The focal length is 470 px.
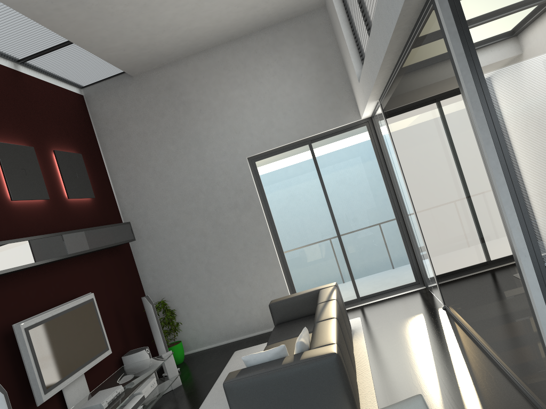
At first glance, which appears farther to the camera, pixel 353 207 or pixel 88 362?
pixel 353 207

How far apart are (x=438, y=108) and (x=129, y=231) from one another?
17.0 ft

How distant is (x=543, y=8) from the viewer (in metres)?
2.52

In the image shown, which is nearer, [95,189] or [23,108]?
[23,108]

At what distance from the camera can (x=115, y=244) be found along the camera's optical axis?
21.5ft

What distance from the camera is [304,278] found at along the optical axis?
740cm

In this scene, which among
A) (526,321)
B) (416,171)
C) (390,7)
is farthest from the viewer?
(416,171)

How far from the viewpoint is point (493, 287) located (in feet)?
10.9

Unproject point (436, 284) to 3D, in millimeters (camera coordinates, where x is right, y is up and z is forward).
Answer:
(2079, -1021, 6015)

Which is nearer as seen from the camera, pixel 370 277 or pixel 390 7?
pixel 390 7

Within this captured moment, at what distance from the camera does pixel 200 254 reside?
7505mm

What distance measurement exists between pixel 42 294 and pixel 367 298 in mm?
4534

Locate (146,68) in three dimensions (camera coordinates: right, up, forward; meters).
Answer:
(-1.98, 2.13, 7.41)

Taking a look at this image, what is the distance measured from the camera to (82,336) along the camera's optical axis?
538 centimetres

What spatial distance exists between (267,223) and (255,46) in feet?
9.06

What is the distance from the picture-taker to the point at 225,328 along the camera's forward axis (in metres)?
7.49

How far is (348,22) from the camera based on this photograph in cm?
598

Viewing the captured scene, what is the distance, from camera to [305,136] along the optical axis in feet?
23.7

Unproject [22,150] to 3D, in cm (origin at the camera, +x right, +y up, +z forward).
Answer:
(-296, 64, 559)

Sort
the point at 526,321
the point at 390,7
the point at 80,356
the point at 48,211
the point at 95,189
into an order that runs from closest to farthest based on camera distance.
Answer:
the point at 526,321
the point at 390,7
the point at 80,356
the point at 48,211
the point at 95,189

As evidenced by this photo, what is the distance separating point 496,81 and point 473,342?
290cm

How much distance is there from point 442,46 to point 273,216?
4.90 m

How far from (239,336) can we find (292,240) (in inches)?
68.5
